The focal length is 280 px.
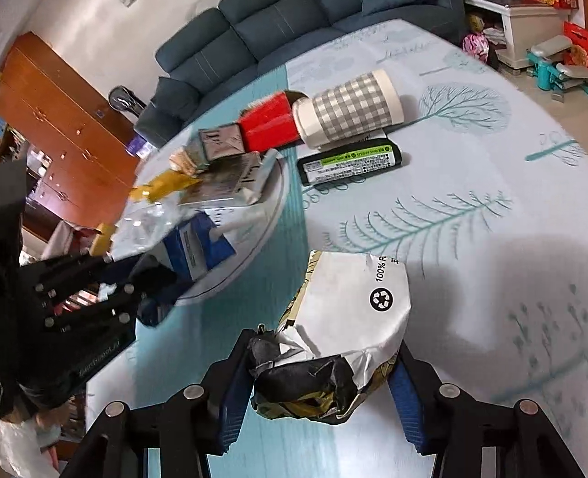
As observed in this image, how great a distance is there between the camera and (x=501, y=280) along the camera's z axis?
5.45 inches

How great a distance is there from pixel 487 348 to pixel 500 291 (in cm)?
3.6

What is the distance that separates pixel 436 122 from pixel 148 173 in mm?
657

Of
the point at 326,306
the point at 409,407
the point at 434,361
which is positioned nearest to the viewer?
the point at 409,407

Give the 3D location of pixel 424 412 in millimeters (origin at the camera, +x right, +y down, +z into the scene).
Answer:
(37, 49, 63)

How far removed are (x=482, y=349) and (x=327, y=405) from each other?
0.342 feet

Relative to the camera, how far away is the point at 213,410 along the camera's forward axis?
0.069m

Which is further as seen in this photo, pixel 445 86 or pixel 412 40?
pixel 412 40

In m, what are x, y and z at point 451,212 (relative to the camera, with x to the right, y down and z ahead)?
(0.113, -0.022, 0.180)

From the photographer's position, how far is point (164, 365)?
253mm

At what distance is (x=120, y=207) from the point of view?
2782mm

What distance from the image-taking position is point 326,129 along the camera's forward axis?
24.0 cm

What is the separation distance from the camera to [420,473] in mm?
103

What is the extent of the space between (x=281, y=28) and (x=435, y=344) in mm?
2243

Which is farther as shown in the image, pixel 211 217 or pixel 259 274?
pixel 211 217

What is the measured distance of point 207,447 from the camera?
59 mm

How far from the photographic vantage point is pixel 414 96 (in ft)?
0.886
